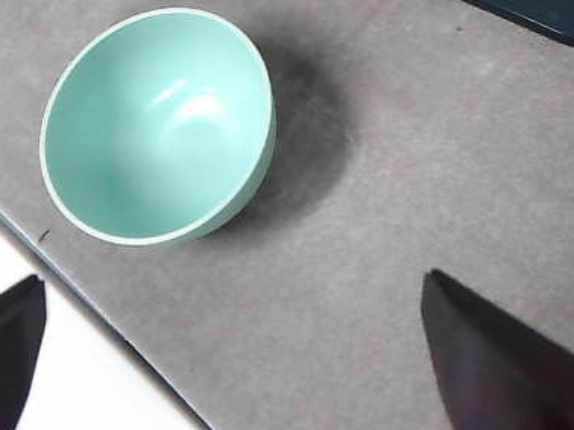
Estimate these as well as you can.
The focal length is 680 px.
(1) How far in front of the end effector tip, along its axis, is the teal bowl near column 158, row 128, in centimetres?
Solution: Looks like 25.1 centimetres.
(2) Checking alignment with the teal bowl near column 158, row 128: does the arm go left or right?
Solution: Left, no doubt.
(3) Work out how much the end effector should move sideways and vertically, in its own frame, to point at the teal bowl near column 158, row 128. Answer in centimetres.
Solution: Shift 4.2 centimetres left and 6.4 centimetres down.
